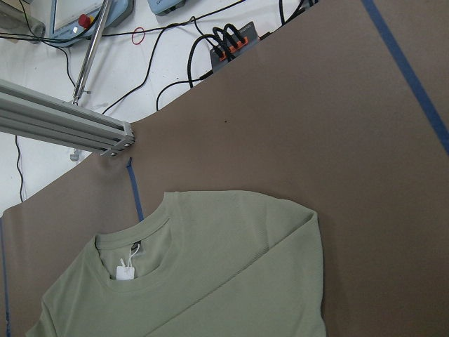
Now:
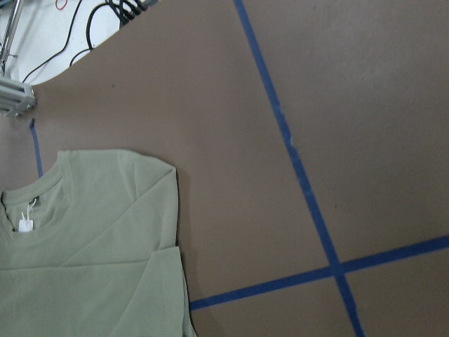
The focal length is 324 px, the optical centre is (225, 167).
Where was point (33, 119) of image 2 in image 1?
[130, 158]
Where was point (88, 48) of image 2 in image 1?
[171, 82]
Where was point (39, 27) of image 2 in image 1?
[114, 62]
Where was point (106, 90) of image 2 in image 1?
[218, 127]
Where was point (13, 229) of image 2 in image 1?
[110, 277]
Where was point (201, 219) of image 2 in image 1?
[359, 272]
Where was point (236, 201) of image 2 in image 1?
[407, 252]
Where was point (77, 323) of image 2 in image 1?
out of view
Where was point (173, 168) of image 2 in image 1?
[314, 212]
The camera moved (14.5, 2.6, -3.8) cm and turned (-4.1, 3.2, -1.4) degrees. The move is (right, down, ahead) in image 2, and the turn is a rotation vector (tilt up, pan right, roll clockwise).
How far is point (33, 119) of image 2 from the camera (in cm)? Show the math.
Same point in image 1: (130, 158)
Lens distortion: small
Corrected for the turn = (130, 158) rotated by (4.1, -3.2, 1.4) degrees = (110, 132)
Disparity in x = 110 - 33 = 77 px
Pixels from centre = 110 - 225 = -115 px
Depth = (focal length · move right - pixels from centre · move ahead) / disparity = (324 · 14.5 - (-115) · (-3.8)) / 77 = (4698 - 437) / 77 = 4261 / 77 = 55.3 cm
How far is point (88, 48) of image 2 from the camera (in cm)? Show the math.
Same point in image 1: (171, 82)
Lens distortion: small
Corrected for the turn = (171, 82) rotated by (4.1, -3.2, 1.4) degrees = (153, 54)
Disparity in x = 153 - 88 = 65 px
Pixels from centre = 153 - 225 = -72 px
Depth = (focal length · move right - pixels from centre · move ahead) / disparity = (324 · 14.5 - (-72) · (-3.8)) / 65 = (4698 - 273.6) / 65 = 4424.4 / 65 = 68.1 cm
